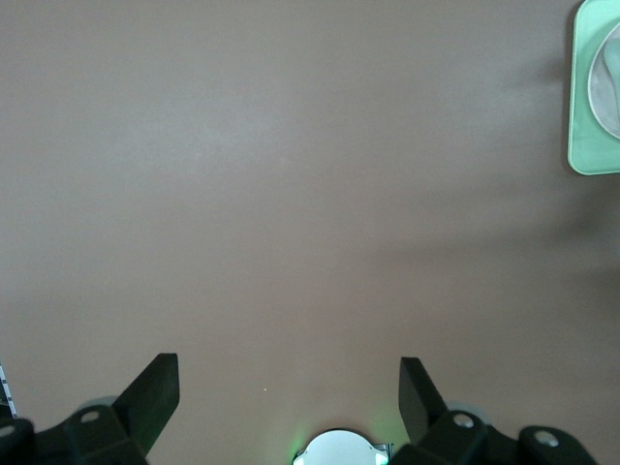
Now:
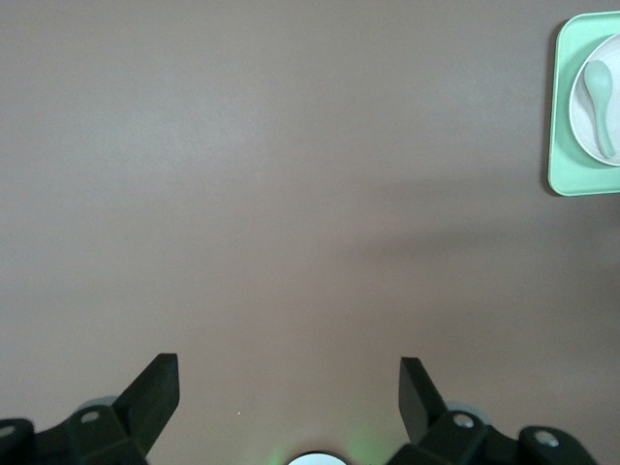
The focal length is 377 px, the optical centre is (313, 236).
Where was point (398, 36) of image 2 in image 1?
[415, 24]
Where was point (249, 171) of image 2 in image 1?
[274, 157]
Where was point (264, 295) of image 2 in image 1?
[289, 276]
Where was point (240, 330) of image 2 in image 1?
[266, 310]
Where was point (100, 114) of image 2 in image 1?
[137, 107]
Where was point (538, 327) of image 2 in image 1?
[560, 309]
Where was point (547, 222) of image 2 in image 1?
[568, 202]
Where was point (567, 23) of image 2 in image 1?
[584, 3]
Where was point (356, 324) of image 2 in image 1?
[378, 304]
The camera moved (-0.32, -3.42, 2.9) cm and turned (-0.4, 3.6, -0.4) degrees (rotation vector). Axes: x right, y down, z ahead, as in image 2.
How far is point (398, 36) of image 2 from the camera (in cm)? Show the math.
Match in image 1: (415, 24)
Lens distortion: small
With the camera's turn undone = (415, 24) rotated by (0.4, -3.6, 0.4) degrees = (392, 24)
Parallax in y = 24 - 36 = -12 px
Pixels from centre = 24 - 236 = -212 px
Depth = (focal length * move down - pixels from centre * move ahead) / parallax = (377 * (-3.42) - (-212) * 2.9) / (-12) = (-1289.34 - (-614.8)) / (-12) = -674.54 / (-12) = 56.2 cm
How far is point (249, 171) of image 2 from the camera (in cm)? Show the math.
Match in image 1: (274, 157)
Lens distortion: small
With the camera's turn undone = (274, 157) rotated by (0.4, -3.6, 0.4) degrees = (250, 153)
Parallax in y = 153 - 171 = -18 px
Pixels from centre = 153 - 236 = -83 px
Depth = (focal length * move down - pixels from centre * move ahead) / parallax = (377 * (-3.42) - (-83) * 2.9) / (-18) = (-1289.34 - (-240.7)) / (-18) = -1048.64 / (-18) = 58.3 cm
